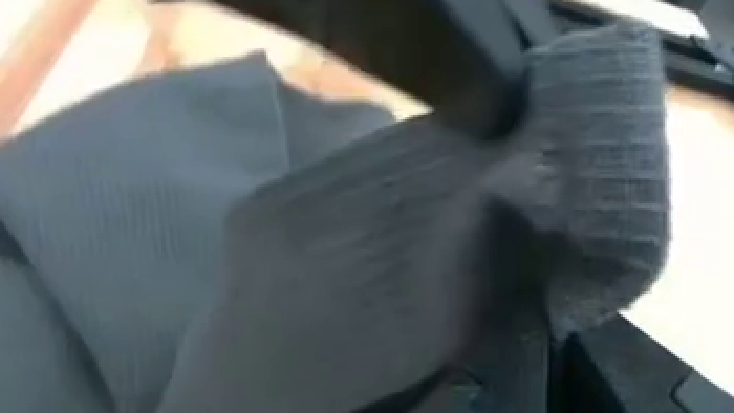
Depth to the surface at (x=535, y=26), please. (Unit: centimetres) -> It's about 9.3 centimetres away.
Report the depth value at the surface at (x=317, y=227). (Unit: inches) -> Roughly 4.7 inches.
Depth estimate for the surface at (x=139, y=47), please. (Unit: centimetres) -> It's about 43.1 centimetres away.
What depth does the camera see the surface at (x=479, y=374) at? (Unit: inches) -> About 2.8 inches.
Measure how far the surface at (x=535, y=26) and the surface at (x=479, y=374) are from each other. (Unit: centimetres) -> My estimate is 4.9 centimetres.
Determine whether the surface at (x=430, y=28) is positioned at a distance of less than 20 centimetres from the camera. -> Yes
